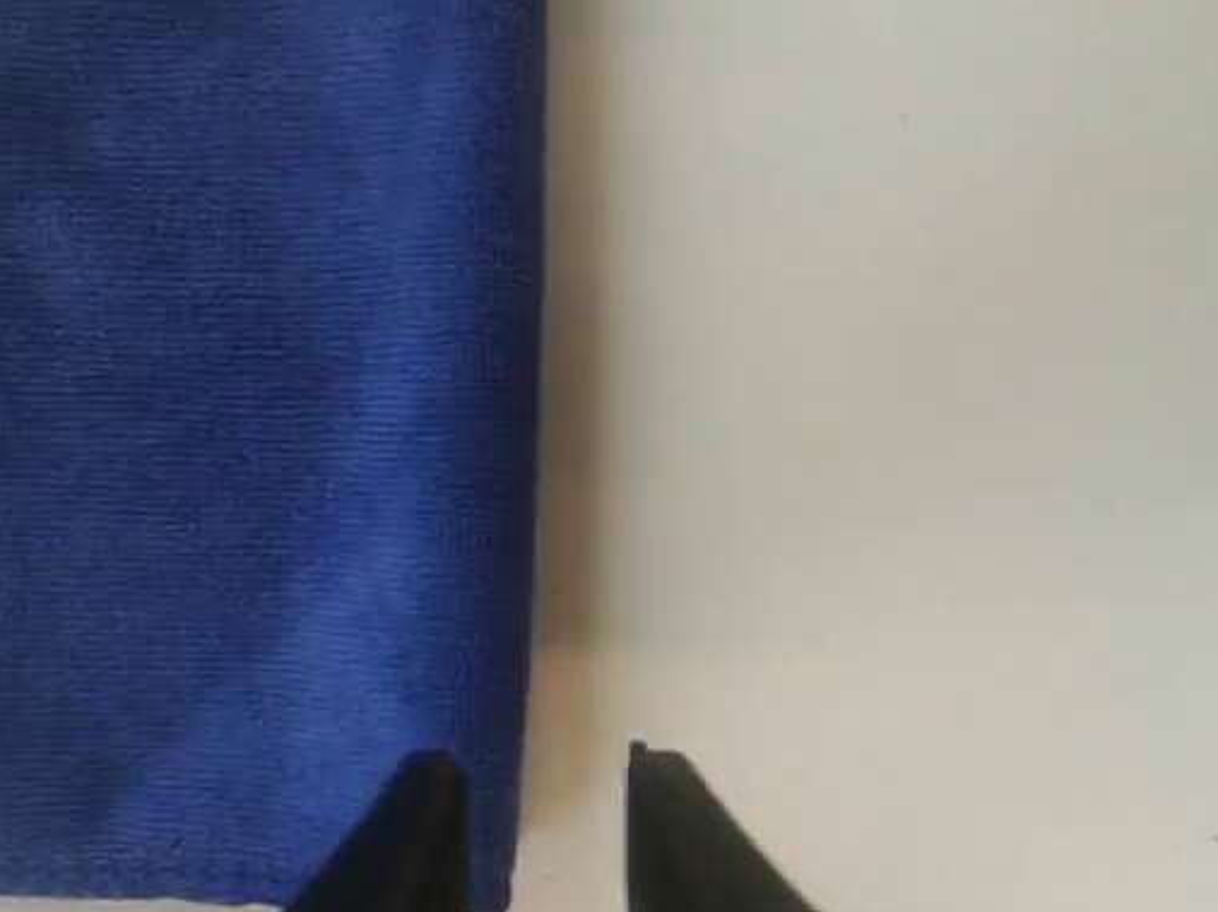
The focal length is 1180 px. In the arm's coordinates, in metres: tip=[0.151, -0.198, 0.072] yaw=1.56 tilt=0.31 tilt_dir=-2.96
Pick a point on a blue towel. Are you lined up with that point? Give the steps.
Blue towel: at (150, 287)
Spot straight below the gripper: (560, 715)
Error right in the image ≈ -0.059 m
Error up in the image ≈ 0.061 m
Image right, in the arm's axes = (cos(yaw), sin(yaw)) = (cos(1.56), sin(1.56)) = (0.011, 1.000)
Image up, in the arm's axes = (-sin(yaw), cos(yaw)) = (-1.000, 0.011)
Move = error right × image right + error up × image up = -0.059 × (0.011, 1.000) + 0.061 × (-1.000, 0.011) = (-0.062, -0.058) m
Target = tip + move = (0.151, -0.198) + (-0.062, -0.058) = (0.089, -0.256) m
Length of the move = √((-0.062)² + (-0.058)²) = 0.085 m
Lined up (within 0.02 m)? 0.085 ≥ 0.02, so no
